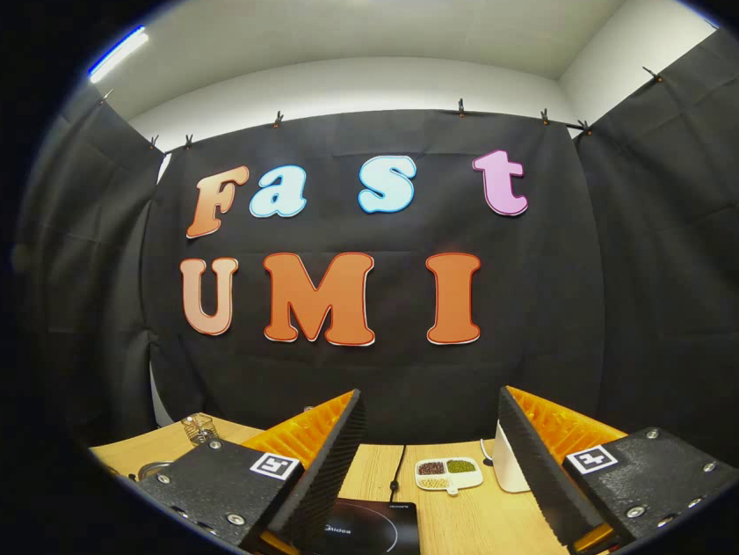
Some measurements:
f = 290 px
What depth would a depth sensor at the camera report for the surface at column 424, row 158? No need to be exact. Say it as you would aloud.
eighty-seven centimetres
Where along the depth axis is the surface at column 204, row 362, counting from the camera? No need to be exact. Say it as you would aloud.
eighty-one centimetres
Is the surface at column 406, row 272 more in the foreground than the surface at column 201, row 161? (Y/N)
Y
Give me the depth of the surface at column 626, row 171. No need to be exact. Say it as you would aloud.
sixty-two centimetres
